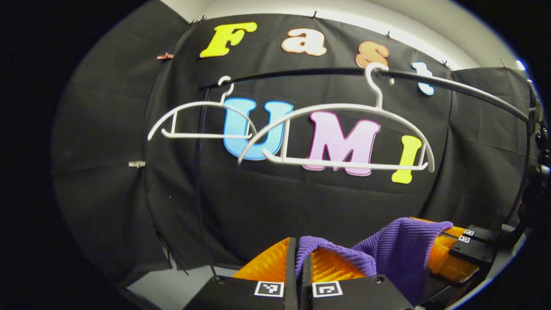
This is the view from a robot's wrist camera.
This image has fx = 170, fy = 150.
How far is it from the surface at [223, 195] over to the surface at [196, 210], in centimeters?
It comes to 25.6 cm.

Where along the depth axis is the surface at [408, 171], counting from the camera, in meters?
Looks like 0.665 m.

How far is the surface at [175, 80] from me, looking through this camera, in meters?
The camera is 0.766 m from the surface at [175, 80].

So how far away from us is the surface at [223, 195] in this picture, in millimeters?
I'd estimate 818 mm.

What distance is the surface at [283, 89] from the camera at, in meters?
Around 0.721 m.

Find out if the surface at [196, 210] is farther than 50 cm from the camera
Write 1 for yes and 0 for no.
1

